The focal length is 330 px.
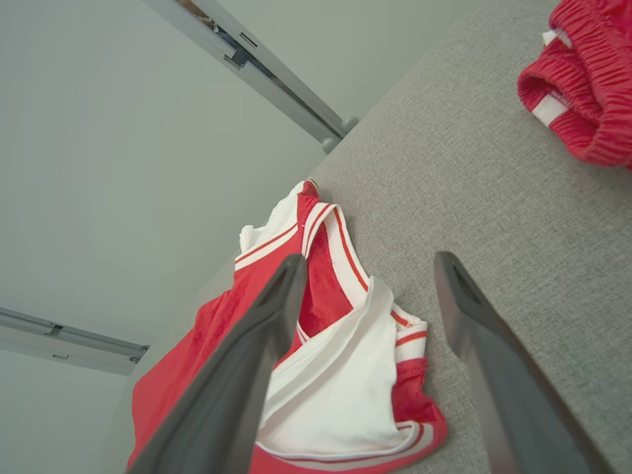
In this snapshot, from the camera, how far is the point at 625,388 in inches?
4.33

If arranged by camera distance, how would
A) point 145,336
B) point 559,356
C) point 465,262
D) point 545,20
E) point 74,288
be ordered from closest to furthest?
point 559,356 < point 465,262 < point 545,20 < point 74,288 < point 145,336

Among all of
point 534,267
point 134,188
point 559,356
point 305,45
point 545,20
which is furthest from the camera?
point 134,188

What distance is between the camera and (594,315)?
126mm

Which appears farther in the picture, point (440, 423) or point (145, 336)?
point (145, 336)

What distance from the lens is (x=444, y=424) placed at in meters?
0.151

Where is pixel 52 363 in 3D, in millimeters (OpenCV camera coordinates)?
(-735, 356, 974)

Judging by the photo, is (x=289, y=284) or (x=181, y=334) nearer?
(x=289, y=284)

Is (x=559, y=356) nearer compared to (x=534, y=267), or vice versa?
(x=559, y=356)

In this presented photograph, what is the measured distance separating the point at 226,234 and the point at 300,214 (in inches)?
26.47

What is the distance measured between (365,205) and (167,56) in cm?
58.5

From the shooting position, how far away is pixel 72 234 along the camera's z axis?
2.886 feet

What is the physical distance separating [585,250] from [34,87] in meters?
0.896

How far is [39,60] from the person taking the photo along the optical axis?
63.4 cm

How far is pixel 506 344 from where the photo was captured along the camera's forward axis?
65 mm

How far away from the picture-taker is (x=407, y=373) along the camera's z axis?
6.58 inches

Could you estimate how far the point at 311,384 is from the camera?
0.200m

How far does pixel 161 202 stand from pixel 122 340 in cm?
60.3

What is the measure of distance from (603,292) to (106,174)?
0.911 metres

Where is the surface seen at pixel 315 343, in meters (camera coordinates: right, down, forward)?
(0.000, 0.069, 0.211)

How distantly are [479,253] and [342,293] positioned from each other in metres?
0.107

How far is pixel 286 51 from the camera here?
2.156ft

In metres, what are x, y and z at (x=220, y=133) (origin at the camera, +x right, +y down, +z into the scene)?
(-0.213, -0.232, 0.758)
